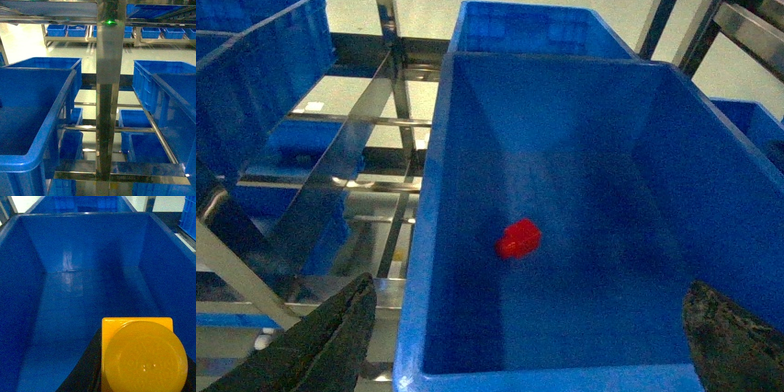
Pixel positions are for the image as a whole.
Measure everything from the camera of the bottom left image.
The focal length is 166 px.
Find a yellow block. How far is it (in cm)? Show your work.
Pixel: (143, 355)
Opposite edges: (101, 354), (186, 354)
Apparent span = 186 - 101 = 85 px
Physical span ~ 3.3 cm
Distance = focal length * physical span / apparent span = 166 * 3.3 / 85 = 6.4 cm
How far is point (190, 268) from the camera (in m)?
0.28
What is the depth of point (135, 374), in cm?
6.0
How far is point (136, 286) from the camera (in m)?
0.48
